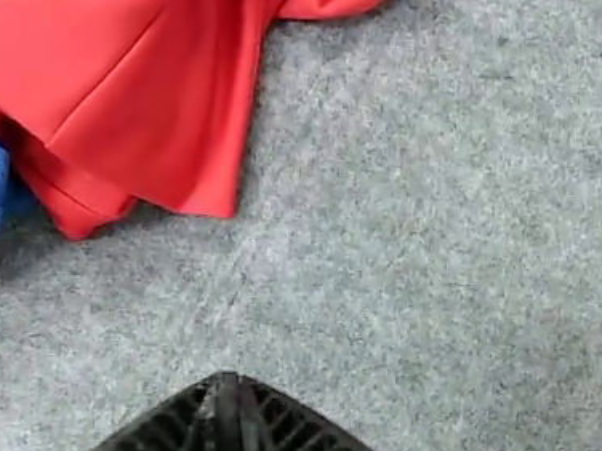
In camera coordinates, the red shirt @ (149,42) has a depth of 219 millimeters.
In camera coordinates, the spot at pixel (79,231) has a depth of 252 millimeters.
By my estimate, the spot at pixel (513,389) is 261 millimeters from the camera.
The Euclidean distance from the spot at pixel (16,403) to the red shirt @ (149,42) measures 142 millimeters.
